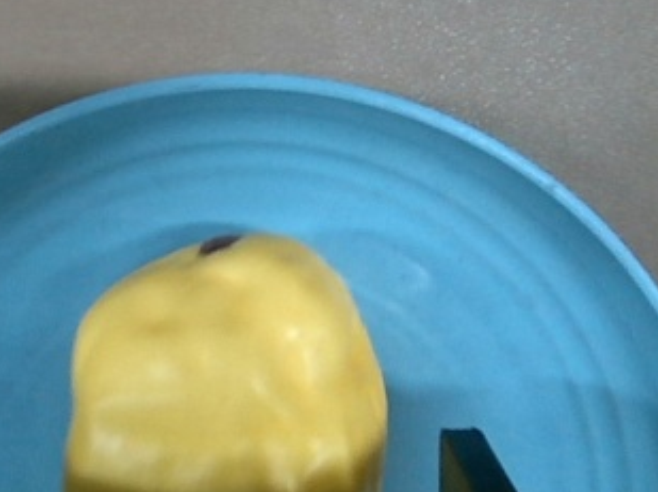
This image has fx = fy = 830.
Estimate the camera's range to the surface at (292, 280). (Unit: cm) 15 cm
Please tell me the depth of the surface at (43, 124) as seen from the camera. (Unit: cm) 15 cm
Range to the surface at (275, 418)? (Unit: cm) 14 cm
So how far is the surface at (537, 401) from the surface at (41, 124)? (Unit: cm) 11 cm
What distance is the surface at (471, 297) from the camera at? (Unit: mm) 174 mm
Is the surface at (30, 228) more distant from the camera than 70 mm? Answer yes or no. yes
